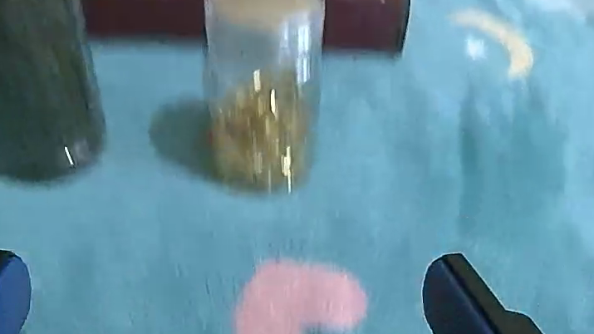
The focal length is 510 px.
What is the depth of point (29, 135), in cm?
18.9
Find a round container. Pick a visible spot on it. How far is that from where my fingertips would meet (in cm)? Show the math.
Where the fingertips would meet: pixel (227, 257), depth ≈ 12.9 cm
Round container: pixel (262, 18), depth ≈ 15.8 cm
Forward = object depth − fingertip depth = 15.8 − 12.9 = 2.9 cm
Right of the fingertips ≈ 1.1 cm
Down from the fingertips ≈ -6.7 cm
Total distance = √(forward² + right² + down²) = √(2.9² + 1.1² + (-6.7)²) = 7.4 cm
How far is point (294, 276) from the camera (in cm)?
17.6
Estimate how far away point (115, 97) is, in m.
0.248
